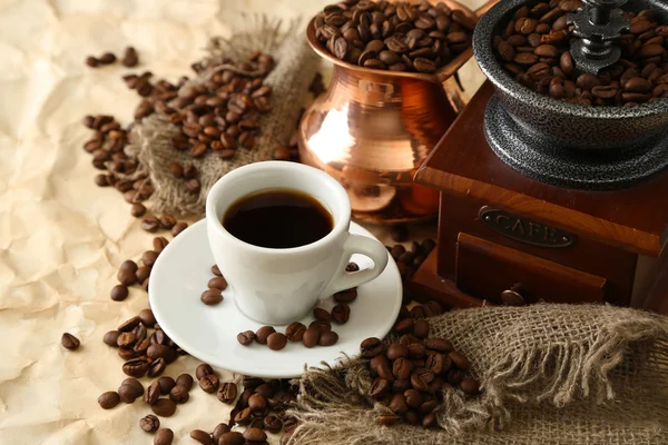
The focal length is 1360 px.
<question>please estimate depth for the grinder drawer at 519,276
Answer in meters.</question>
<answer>The grinder drawer at 519,276 sits about 0.676 m away.</answer>
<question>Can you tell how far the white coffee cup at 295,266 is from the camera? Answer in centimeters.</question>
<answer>I'd estimate 63.2 cm.</answer>
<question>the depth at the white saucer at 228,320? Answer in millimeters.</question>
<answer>669 mm or so.</answer>
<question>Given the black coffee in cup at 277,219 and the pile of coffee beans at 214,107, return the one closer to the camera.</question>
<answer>The black coffee in cup is closer.</answer>
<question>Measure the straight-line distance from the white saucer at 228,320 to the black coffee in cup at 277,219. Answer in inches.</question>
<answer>About 2.2 in.</answer>
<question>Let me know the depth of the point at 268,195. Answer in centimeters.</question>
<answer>It's roughly 67.1 cm from the lens.</answer>
